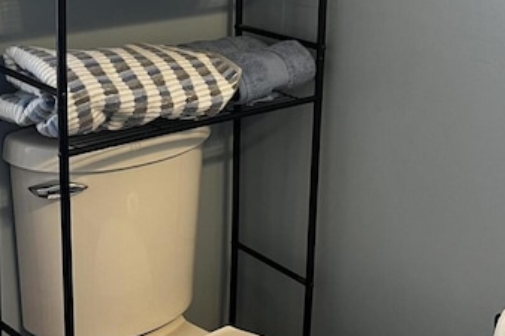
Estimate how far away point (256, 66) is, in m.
1.920
